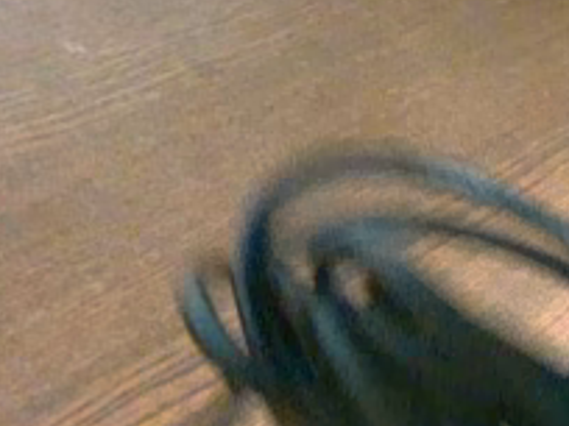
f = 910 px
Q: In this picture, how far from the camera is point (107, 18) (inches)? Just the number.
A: 22.0
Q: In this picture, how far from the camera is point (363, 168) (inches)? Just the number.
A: 21.1
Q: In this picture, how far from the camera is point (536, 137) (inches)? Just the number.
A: 23.5
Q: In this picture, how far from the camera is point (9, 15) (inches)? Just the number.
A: 21.2
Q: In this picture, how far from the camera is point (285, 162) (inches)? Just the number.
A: 20.6
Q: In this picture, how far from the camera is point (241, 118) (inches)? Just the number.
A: 21.1
